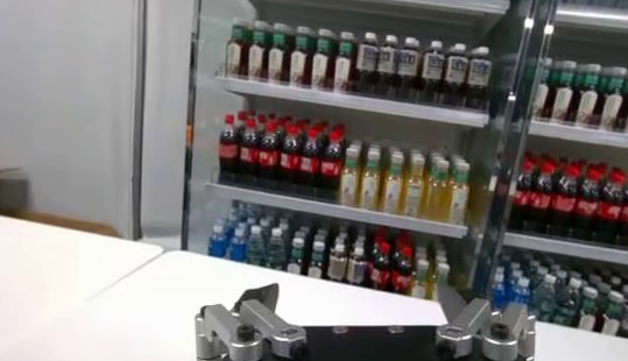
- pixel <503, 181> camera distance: 1.09 m.
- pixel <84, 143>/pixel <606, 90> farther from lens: Pixel <84, 143>.
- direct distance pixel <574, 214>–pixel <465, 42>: 0.73 m.
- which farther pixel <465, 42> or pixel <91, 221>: Pixel <91, 221>.
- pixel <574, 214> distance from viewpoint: 1.17 m.
